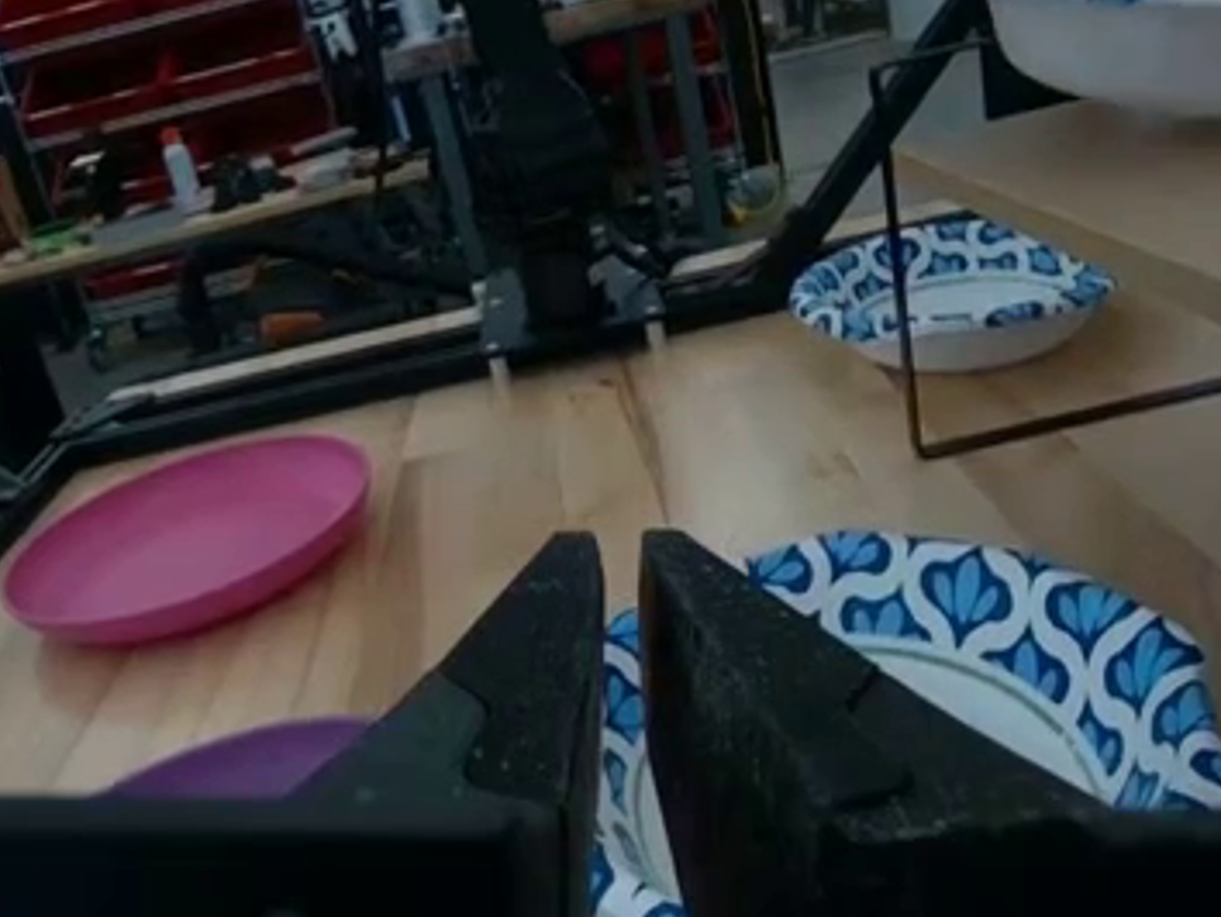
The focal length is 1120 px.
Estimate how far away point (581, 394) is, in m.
0.70
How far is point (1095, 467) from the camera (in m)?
0.48
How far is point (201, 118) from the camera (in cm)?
395.6
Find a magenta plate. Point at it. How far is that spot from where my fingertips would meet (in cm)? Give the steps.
Where the fingertips would meet: at (638, 593), depth ~ 11.0 cm
Magenta plate: at (201, 539), depth ~ 61.4 cm
Ahead = object depth - fingertip depth = 61.4 - 11.0 = 50.4 cm
Right of the fingertips ~ -19.3 cm
Down from the fingertips ~ 5.9 cm
Distance = sqrt(ahead**2 + right**2 + down**2) = sqrt(50.4**2 + (-19.3)**2 + 5.9**2) = 54.3 cm
